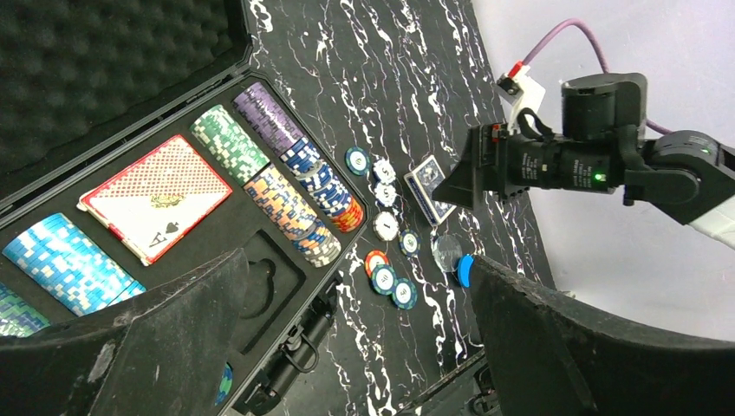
distance from fingertips to the red deck located at <158, 195>, in centimeters?
=> Approximately 21.3 centimeters.
